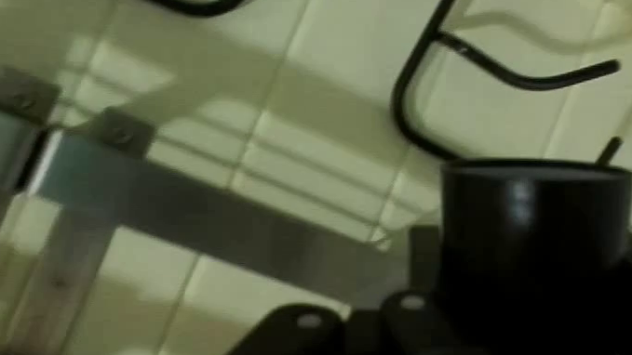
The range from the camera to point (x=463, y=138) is 38.9cm.
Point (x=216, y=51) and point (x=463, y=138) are 14.5cm apart.
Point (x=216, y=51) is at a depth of 35.2cm.
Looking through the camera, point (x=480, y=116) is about 39.1cm away.
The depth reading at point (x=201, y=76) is 35.1cm.
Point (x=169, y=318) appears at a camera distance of 35.9cm.
